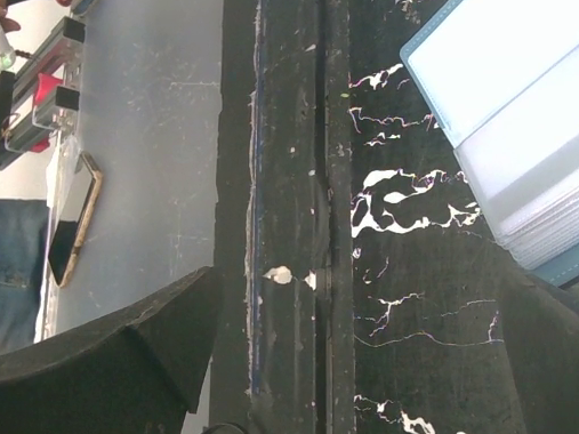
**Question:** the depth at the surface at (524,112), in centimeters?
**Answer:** The depth is 20.7 cm.

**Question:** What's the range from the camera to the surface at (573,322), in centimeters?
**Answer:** That's 8.9 cm.

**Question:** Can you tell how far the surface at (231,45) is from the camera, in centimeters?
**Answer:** About 44.8 cm from the camera.

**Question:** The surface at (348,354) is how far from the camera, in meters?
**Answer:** About 0.300 m from the camera.

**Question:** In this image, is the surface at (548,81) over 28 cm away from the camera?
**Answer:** No.

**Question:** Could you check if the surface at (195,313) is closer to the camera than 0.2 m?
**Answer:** Yes.

